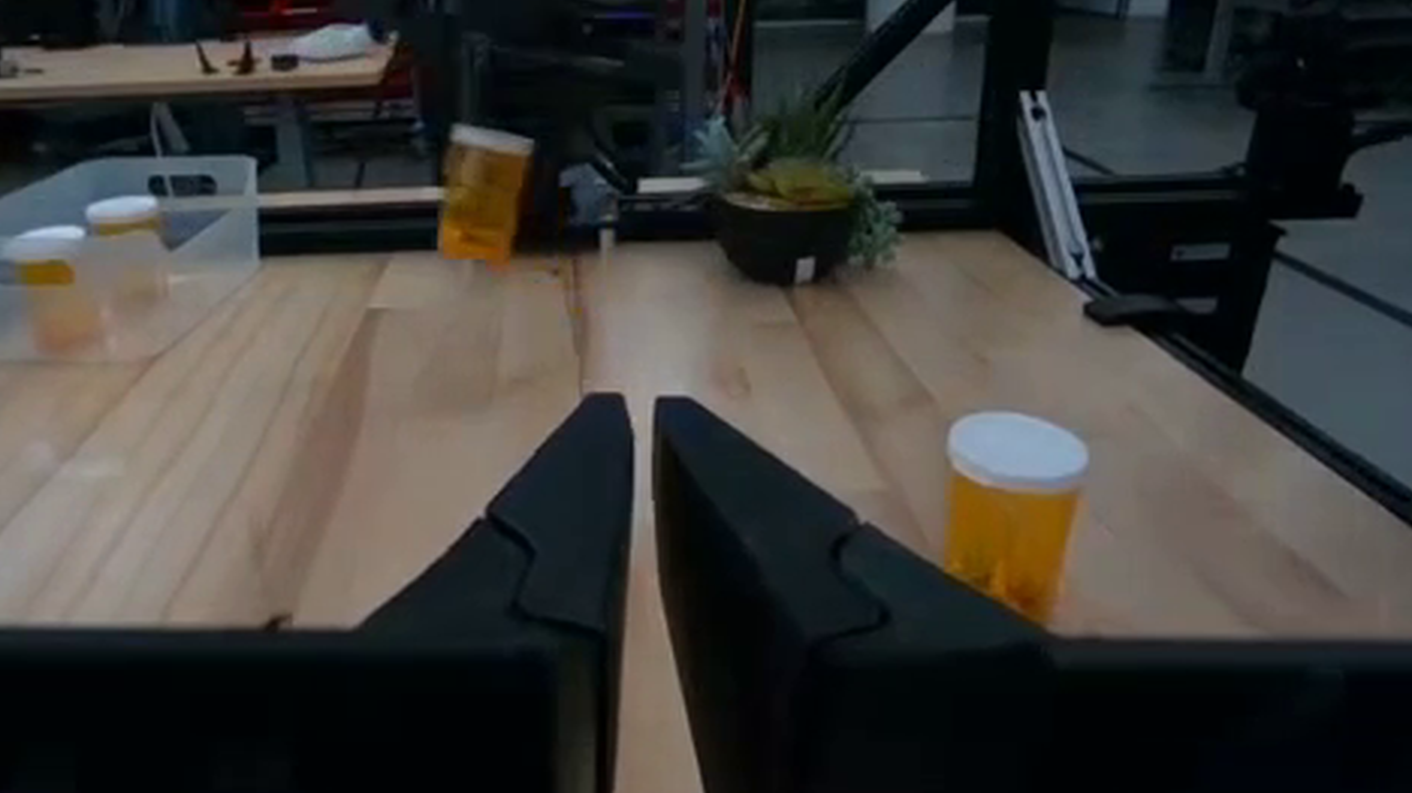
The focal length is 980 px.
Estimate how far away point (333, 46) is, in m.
2.207
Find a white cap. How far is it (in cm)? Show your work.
Position in the image: (1018, 453)
Edge pixels: (948, 453), (1087, 453)
Span in the image = 1087 - 948 = 139 px
Physical span: about 4.6 cm
Depth = focal length * physical span / span in the image = 980 * 4.6 / 139 = 32.4 cm
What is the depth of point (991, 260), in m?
0.696
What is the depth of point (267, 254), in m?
0.762
